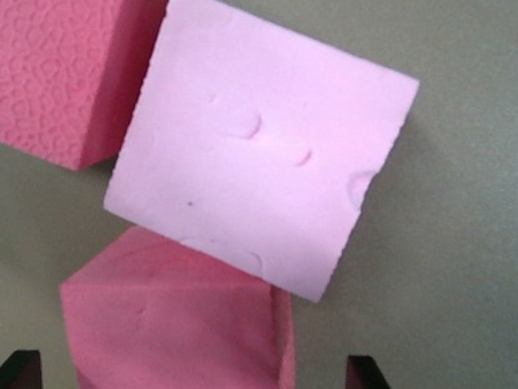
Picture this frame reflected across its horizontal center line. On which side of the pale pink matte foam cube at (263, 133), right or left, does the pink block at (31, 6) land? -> left
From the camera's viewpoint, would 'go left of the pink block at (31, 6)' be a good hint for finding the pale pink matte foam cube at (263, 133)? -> no
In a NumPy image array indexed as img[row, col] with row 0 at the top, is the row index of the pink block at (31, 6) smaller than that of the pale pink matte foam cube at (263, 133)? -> yes
